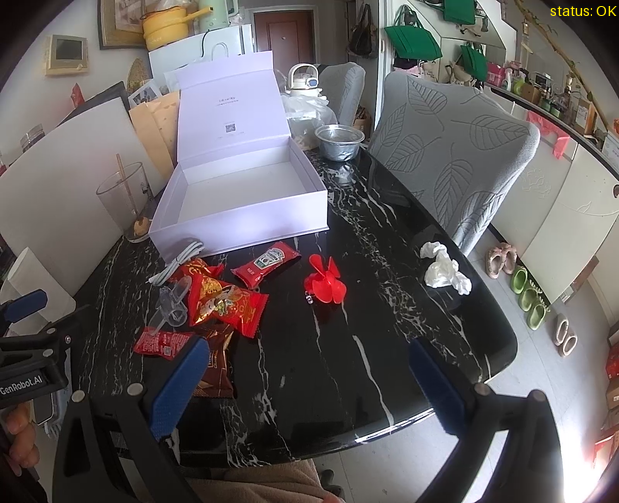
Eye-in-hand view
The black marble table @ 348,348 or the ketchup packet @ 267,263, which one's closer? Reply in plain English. The black marble table is in front.
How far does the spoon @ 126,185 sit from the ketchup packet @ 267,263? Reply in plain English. That's roughly 240mm.
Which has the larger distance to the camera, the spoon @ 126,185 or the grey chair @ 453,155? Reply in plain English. That would be the grey chair.
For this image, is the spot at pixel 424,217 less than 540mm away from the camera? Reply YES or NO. YES.
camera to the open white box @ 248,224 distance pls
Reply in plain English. That's 275mm.
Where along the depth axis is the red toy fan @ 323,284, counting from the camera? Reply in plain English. The depth is 223mm.
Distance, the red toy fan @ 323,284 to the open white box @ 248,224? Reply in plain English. 122mm
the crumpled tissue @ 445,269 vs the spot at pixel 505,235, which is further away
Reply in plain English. The spot at pixel 505,235 is the more distant one.
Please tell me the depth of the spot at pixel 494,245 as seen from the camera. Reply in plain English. Maybe 1342mm.
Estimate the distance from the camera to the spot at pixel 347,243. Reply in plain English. Looks like 295mm.
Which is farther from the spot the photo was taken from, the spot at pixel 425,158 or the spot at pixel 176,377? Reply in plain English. The spot at pixel 425,158 is further away.
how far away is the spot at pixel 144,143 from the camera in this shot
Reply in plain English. Roughly 363mm from the viewpoint.
